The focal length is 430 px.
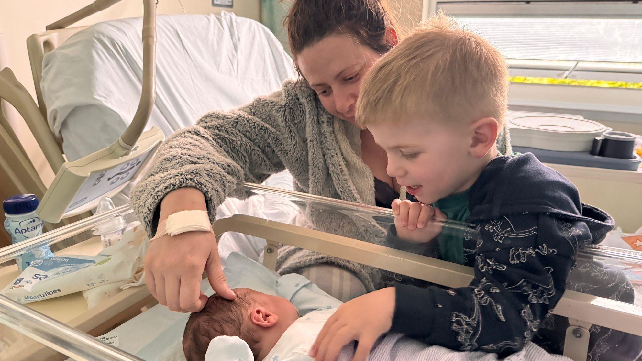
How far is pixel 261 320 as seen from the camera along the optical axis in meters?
0.77

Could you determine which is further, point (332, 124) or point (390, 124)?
point (332, 124)

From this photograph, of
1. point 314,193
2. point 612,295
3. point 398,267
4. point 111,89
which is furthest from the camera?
point 111,89

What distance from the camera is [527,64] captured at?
2519 mm

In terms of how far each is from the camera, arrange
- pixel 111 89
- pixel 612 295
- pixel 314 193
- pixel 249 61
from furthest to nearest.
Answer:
pixel 249 61 > pixel 111 89 > pixel 314 193 > pixel 612 295

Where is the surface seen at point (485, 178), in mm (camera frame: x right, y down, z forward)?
(274, -4, 725)

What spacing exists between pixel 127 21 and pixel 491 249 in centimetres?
158

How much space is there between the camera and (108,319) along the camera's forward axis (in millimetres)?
768

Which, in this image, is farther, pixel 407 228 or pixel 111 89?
pixel 111 89

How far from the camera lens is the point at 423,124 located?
26.9 inches

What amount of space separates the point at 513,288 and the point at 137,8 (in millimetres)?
2046

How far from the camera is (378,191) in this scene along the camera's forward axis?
1.08 m

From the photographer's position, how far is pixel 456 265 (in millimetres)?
746

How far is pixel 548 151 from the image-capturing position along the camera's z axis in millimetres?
1677

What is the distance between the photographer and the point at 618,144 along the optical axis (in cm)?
157

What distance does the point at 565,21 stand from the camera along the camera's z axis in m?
2.38

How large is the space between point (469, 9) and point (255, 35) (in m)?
1.22

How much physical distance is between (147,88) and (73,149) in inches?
23.1

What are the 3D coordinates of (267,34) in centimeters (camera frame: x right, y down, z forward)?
(-30, -81, 242)

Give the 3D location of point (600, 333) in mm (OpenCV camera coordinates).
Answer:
(412, 227, 643)

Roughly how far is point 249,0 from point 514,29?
1.56 metres

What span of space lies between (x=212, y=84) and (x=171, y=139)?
3.35 feet

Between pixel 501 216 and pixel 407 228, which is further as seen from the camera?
pixel 407 228
